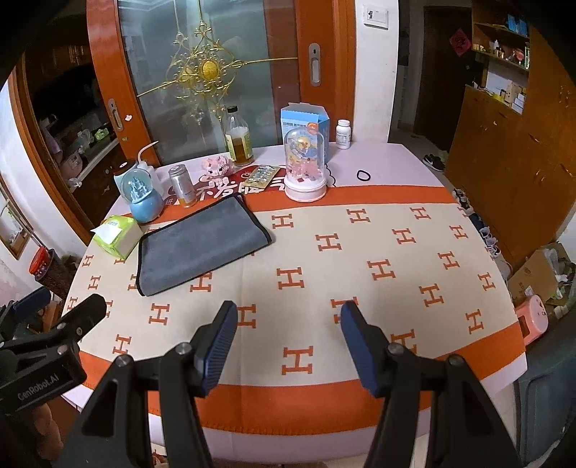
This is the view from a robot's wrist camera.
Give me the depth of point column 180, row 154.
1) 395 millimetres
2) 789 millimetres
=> 2)
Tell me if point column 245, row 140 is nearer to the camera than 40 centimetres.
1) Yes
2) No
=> 2)
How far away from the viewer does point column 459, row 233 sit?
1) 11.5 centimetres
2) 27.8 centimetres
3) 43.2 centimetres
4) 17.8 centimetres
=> 3)
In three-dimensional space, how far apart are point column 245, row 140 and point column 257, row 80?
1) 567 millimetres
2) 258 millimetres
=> 2)
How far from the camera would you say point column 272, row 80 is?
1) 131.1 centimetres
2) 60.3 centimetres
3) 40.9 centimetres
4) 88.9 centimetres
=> 2)
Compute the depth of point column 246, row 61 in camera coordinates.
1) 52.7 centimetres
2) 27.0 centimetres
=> 1)
